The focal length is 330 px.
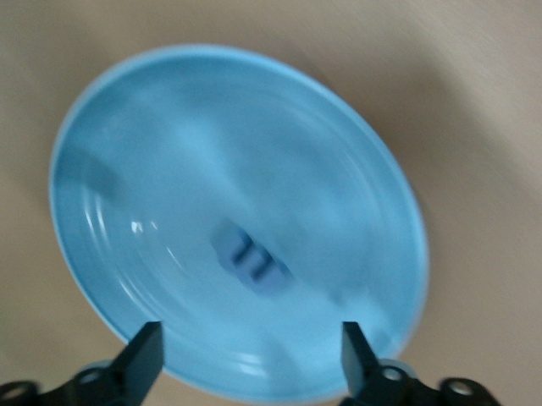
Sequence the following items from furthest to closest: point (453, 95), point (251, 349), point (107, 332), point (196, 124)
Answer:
point (107, 332)
point (251, 349)
point (196, 124)
point (453, 95)

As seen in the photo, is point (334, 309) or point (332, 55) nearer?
point (332, 55)

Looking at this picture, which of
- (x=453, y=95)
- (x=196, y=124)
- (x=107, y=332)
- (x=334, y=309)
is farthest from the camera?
(x=107, y=332)

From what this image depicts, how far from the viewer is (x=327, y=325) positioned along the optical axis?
0.185 m

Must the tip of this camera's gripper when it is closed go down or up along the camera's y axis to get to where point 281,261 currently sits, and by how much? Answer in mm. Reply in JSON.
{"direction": "up", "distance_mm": 32}

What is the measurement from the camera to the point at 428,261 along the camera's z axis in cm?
16.4

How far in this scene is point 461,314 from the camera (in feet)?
0.563

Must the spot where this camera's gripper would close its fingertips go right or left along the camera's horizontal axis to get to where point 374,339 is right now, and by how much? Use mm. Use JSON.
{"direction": "right", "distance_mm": 62}

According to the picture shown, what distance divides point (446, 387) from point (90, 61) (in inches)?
8.21

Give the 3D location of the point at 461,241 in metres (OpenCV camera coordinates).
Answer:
(0.090, 0.017, 0.156)

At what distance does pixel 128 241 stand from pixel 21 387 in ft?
0.345

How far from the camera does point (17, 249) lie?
0.795 ft

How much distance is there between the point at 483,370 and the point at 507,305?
0.046 metres

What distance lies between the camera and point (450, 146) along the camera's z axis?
0.141 m

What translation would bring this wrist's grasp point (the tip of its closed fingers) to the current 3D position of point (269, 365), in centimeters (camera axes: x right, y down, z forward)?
(0.8, 3.6, 3.8)

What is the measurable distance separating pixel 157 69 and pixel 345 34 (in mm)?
80

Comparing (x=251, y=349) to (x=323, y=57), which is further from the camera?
(x=251, y=349)

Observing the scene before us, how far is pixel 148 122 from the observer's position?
16.1 centimetres

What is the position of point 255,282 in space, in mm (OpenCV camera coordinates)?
(-10, 43, 186)

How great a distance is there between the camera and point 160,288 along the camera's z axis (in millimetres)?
208

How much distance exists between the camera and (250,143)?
0.158m

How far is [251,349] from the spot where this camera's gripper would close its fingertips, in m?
0.051

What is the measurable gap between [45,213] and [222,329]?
14.3cm

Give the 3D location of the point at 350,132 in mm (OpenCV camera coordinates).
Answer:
(32, -31, 136)

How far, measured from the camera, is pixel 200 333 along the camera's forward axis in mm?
212

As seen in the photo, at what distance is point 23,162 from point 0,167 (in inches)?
0.83

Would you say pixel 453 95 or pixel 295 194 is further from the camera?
pixel 295 194
